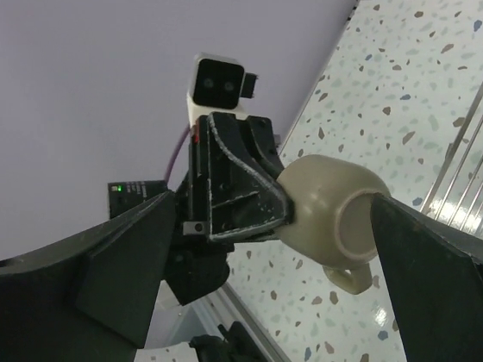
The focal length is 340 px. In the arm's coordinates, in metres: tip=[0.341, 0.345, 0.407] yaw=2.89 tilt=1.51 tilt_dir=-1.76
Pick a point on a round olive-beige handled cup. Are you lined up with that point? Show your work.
Round olive-beige handled cup: pixel (330, 190)
Spot straight below the gripper: (328, 228)
Gap right in the picture ≈ 0.007 m
Gap up in the picture ≈ 0.018 m
Picture right, in the arm's axes = (cos(yaw), sin(yaw)) = (cos(2.89), sin(2.89)) = (-0.969, 0.249)
Picture up, in the arm's axes = (-sin(yaw), cos(yaw)) = (-0.249, -0.969)
Move = gap right * picture right + gap up * picture up = 0.007 * (-0.969, 0.249) + 0.018 * (-0.249, -0.969) = (-0.011, -0.016) m
New position = tip + move = (0.341, 0.345) + (-0.011, -0.016) = (0.330, 0.329) m
Length of the move = sqrt((-0.011)^2 + (-0.016)^2) = 0.019 m
Lined up (within 0.02 m)? 0.019 < 0.02, so yes
